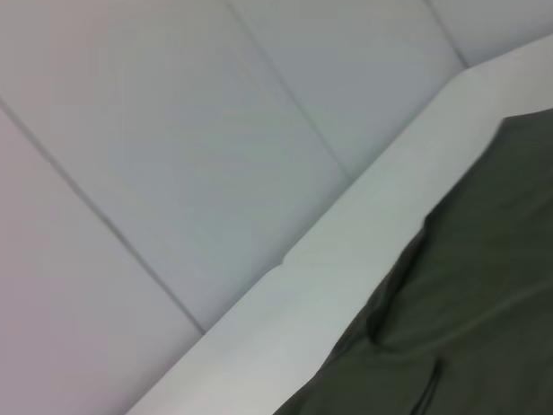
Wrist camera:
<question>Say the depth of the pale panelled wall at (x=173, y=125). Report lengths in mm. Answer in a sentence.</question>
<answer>Measured from the camera, the pale panelled wall at (x=173, y=125) is 833 mm away.</answer>
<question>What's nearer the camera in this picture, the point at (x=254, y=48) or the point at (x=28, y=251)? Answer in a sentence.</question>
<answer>When the point at (x=254, y=48) and the point at (x=28, y=251) are compared by distance to the camera, the closer is the point at (x=28, y=251).</answer>
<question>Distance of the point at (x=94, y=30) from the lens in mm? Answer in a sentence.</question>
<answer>Seen from the camera, the point at (x=94, y=30) lies at a depth of 783 mm.</answer>
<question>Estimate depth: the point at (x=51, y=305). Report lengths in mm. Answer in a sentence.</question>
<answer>Relative to the camera, the point at (x=51, y=305) sits at a depth of 736 mm.</answer>
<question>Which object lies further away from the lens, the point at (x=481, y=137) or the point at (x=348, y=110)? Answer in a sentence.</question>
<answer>Of the point at (x=481, y=137) and the point at (x=348, y=110), the more distant from the viewpoint is the point at (x=348, y=110).</answer>
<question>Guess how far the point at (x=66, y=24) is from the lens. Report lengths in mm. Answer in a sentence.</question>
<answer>The camera sees the point at (x=66, y=24) at a depth of 764 mm.</answer>
